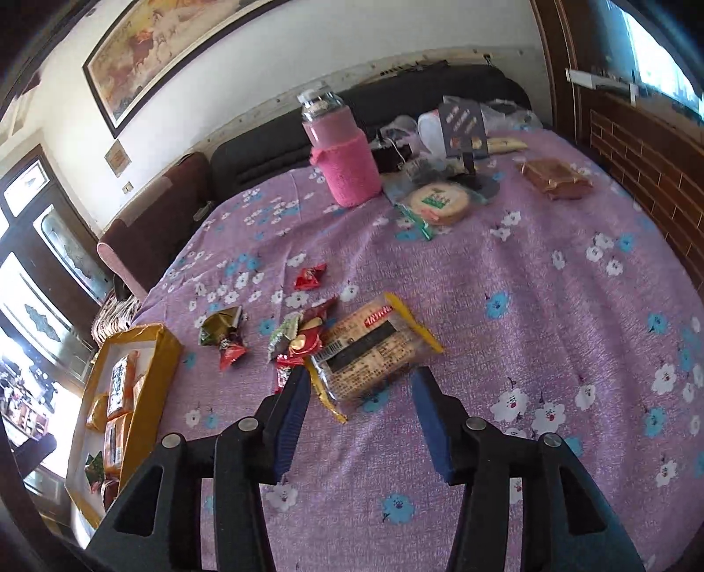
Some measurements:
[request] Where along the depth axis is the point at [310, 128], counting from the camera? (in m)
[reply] Approximately 0.306 m.
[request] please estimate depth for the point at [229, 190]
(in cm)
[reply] The point at [229, 190] sits about 144.3 cm away.
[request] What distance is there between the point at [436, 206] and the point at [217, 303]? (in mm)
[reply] About 324 mm, straight-line.
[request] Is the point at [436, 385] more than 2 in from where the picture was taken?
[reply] Yes.
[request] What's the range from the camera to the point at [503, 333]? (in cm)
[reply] Approximately 19.2 cm.
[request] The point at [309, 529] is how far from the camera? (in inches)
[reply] That's 5.6 in.
